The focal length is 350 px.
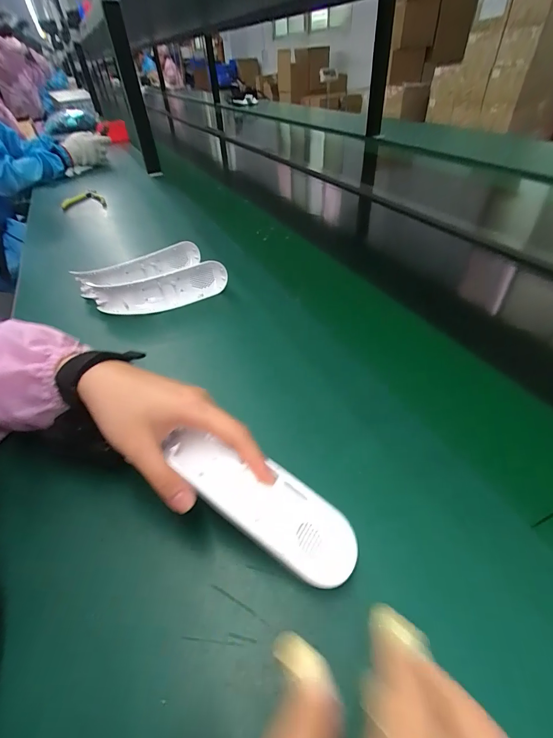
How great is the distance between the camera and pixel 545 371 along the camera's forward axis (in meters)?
0.899

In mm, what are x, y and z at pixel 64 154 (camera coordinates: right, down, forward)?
(-742, -749, 1221)

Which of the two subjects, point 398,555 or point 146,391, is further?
point 398,555

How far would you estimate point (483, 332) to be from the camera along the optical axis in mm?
1015

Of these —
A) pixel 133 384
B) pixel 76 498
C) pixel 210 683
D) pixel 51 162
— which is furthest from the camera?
pixel 51 162

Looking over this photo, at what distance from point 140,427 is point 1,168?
130.5cm

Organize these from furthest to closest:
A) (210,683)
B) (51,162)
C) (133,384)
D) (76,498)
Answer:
(51,162) → (76,498) → (133,384) → (210,683)

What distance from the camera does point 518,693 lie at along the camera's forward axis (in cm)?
22.6

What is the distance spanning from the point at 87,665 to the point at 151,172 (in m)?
1.305

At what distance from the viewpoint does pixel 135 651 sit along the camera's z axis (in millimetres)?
221

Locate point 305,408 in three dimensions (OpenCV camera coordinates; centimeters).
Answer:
(3.7, 5.0, 44.4)

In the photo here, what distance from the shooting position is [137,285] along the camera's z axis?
0.503 meters

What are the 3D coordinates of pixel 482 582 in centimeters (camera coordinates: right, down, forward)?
(15.5, 16.0, 26.2)

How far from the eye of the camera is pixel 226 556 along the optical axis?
261 millimetres

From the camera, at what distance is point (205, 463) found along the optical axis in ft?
0.903

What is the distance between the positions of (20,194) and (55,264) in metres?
0.495

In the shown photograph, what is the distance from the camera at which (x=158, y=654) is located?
0.721ft

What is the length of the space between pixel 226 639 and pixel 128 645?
63 mm

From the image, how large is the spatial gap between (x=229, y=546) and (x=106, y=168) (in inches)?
56.37

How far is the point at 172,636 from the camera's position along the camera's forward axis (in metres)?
0.226

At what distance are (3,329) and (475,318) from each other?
1111 millimetres

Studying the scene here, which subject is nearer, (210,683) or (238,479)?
(210,683)

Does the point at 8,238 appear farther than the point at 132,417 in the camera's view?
Yes
